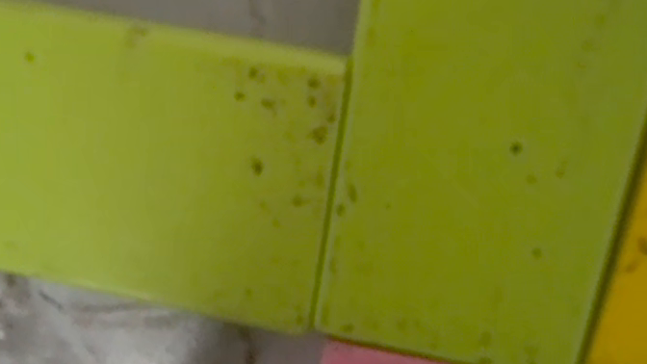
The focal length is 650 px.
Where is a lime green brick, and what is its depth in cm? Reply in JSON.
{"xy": [70, 146], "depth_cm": 7.2}
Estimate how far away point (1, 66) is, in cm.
7.1
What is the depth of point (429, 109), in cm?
6.6
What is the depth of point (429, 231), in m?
0.069
